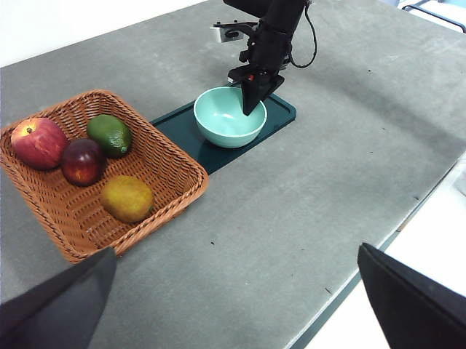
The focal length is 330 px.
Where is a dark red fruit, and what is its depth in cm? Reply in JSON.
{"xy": [82, 161], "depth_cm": 45.7}
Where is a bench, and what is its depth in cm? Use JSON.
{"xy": [306, 189], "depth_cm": 51.0}
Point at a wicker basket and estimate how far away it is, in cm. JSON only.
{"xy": [171, 163], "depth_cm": 47.9}
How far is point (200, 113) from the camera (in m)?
0.566
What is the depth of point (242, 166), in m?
0.540
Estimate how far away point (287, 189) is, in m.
0.509
